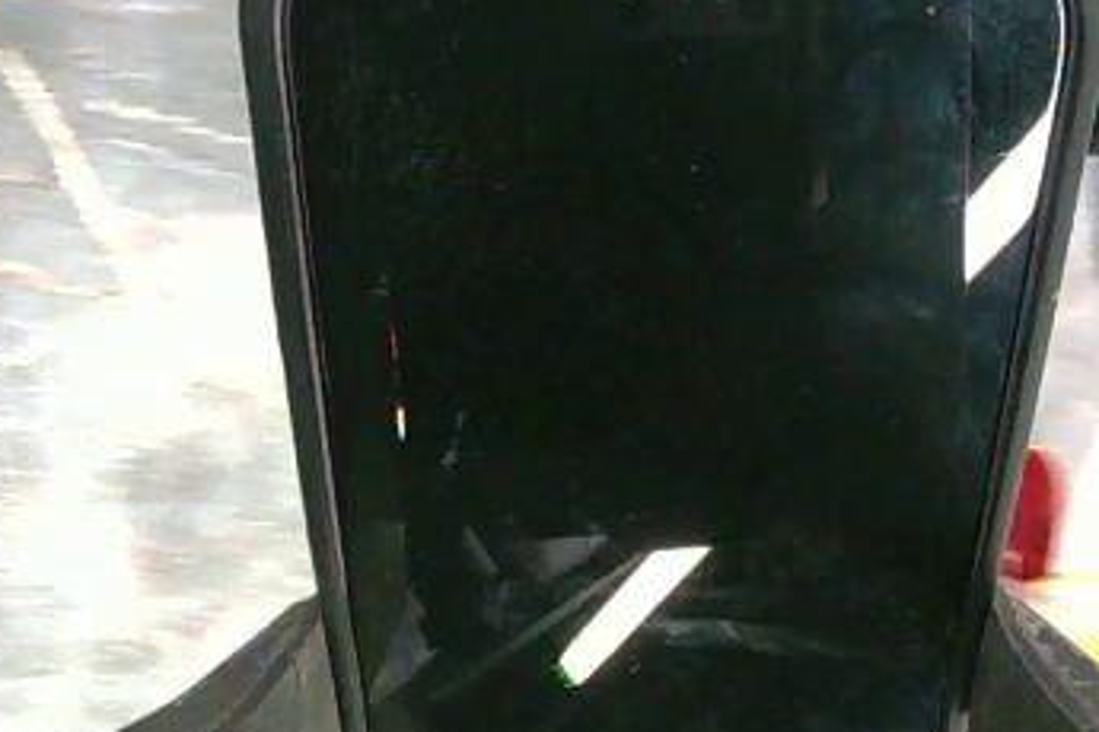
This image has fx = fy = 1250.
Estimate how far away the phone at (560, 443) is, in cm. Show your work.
True size ≈ 7.4 cm
Edge pixels: (301, 443), (1024, 443)
Size in the image = 1024 − 301 = 723 px
Depth = focal length × true size ÷ size in the image = 1250 × 7.4 ÷ 723 = 12.8 cm
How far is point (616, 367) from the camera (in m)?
0.12
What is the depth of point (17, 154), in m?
0.23
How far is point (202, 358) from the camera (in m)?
0.28
